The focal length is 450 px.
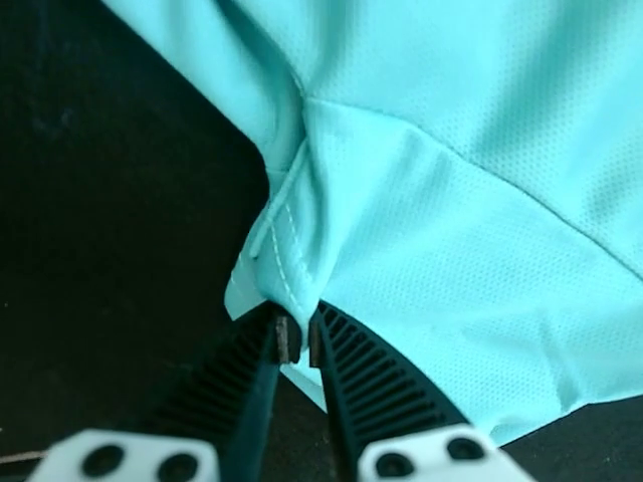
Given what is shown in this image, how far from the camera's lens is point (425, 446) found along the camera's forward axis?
3.03 inches

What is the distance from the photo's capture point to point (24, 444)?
0.171 m

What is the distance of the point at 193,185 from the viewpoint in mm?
133

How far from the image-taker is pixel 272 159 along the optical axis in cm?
12.5

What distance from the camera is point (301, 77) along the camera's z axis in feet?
0.380

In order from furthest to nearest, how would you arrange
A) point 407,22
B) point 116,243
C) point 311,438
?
point 311,438 → point 116,243 → point 407,22

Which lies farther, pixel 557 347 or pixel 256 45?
pixel 557 347

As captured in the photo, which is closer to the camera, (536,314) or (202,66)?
(202,66)

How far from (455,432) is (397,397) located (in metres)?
0.013

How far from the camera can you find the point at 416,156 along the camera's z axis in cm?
12.5

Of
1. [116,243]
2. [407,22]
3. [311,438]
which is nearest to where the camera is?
[407,22]

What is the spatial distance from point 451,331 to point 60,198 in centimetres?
12.6

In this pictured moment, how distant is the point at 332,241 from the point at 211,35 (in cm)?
6.1

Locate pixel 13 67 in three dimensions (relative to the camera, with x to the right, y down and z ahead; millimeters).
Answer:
(-85, -46, 120)

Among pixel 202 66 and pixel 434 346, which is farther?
pixel 434 346

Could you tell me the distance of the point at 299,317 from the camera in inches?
4.83

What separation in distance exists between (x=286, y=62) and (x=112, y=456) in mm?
93

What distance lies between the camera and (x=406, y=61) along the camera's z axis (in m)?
0.116

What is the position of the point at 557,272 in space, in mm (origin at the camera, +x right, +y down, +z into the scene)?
(68, 9, 137)

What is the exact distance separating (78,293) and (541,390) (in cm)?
15.5

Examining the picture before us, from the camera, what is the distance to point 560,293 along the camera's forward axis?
14.0 centimetres

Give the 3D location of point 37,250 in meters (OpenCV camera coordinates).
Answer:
(-0.091, 0.003, 0.140)
